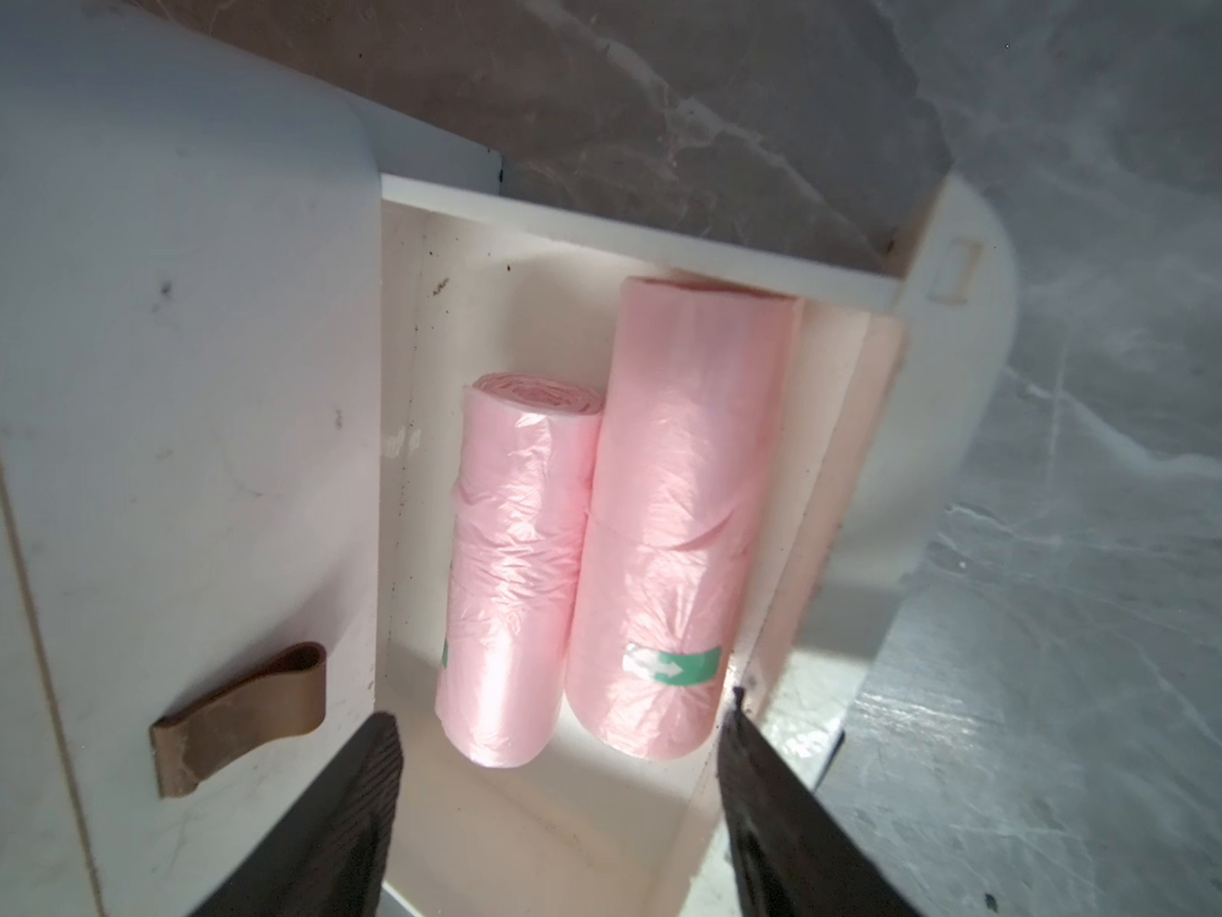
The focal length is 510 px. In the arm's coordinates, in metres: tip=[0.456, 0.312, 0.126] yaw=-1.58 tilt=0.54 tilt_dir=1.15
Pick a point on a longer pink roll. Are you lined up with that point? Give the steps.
Longer pink roll: pixel (678, 490)
Spot straight below the gripper: (653, 599)
Offset right in the image ≈ 0.005 m
Offset up in the image ≈ 0.030 m
Image right, in the arm's axes = (cos(yaw), sin(yaw)) = (cos(-1.58), sin(-1.58)) = (-0.009, -1.000)
Image up, in the arm's axes = (-sin(yaw), cos(yaw)) = (1.000, -0.009)
Move = offset right * image right + offset up * image up = 0.005 * (-0.009, -1.000) + 0.030 * (1.000, -0.009) = (0.030, -0.005) m
New position = tip + move = (0.456, 0.312) + (0.030, -0.005) = (0.486, 0.307) m
Distance to move = sqrt(0.030^2 + (-0.005)^2) = 0.030 m
Lined up (within 0.02 m)? 0.030 >= 0.02, so no
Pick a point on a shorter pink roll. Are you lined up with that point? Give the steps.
Shorter pink roll: pixel (518, 555)
Spot straight below the gripper: (653, 599)
Offset right in the image ≈ -0.044 m
Offset up in the image ≈ 0.002 m
Image right, in the arm's axes = (cos(yaw), sin(yaw)) = (cos(-1.58), sin(-1.58)) = (-0.009, -1.000)
Image up, in the arm's axes = (-sin(yaw), cos(yaw)) = (1.000, -0.009)
Move = offset right * image right + offset up * image up = -0.044 * (-0.009, -1.000) + 0.002 * (1.000, -0.009) = (0.002, 0.044) m
New position = tip + move = (0.456, 0.312) + (0.002, 0.044) = (0.458, 0.356) m
Distance to move = sqrt(0.002^2 + 0.044^2) = 0.044 m
Lined up (within 0.02 m)? 0.044 >= 0.02, so no
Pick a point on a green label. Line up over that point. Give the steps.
Green label: pixel (670, 666)
Spot straight below the gripper: (653, 599)
Offset right in the image ≈ 0.005 m
Offset up in the image ≈ -0.020 m
Image right, in the arm's axes = (cos(yaw), sin(yaw)) = (cos(-1.58), sin(-1.58)) = (-0.009, -1.000)
Image up, in the arm's axes = (-sin(yaw), cos(yaw)) = (1.000, -0.009)
Move = offset right * image right + offset up * image up = 0.005 * (-0.009, -1.000) + (-0.020) * (1.000, -0.009) = (-0.020, -0.005) m
New position = tip + move = (0.456, 0.312) + (-0.020, -0.005) = (0.436, 0.307) m
Distance to move = sqrt((-0.020)^2 + (-0.005)^2) = 0.021 m
Lined up before the move (within 0.02 m)? 0.021 >= 0.02, so no
